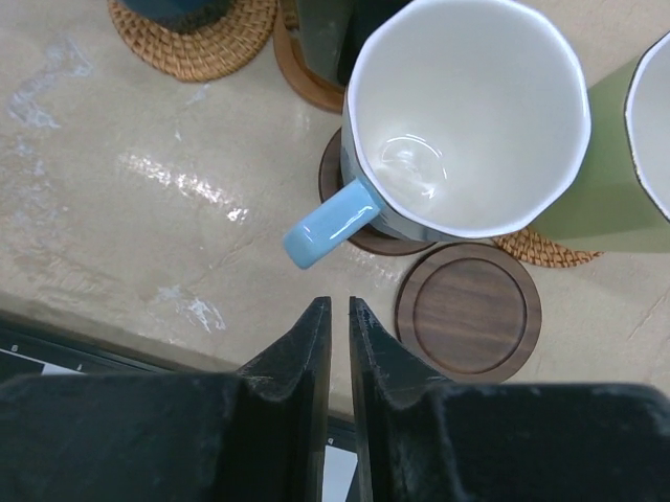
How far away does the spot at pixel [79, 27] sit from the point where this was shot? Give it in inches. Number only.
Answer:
10
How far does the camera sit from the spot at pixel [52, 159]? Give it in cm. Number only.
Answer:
24
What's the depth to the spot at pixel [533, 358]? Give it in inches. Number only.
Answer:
10
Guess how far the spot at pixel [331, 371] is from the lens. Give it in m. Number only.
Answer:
0.25
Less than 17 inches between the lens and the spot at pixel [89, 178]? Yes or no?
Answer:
Yes.
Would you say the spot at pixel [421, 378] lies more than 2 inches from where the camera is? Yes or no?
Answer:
Yes.
